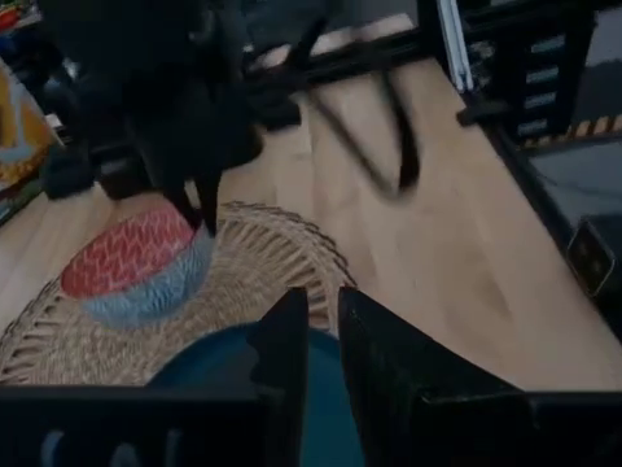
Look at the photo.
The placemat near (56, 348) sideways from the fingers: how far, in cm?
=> 24.1 left
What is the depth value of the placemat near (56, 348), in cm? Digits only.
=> 41.0
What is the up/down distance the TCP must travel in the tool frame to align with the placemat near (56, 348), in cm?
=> 18.7 down
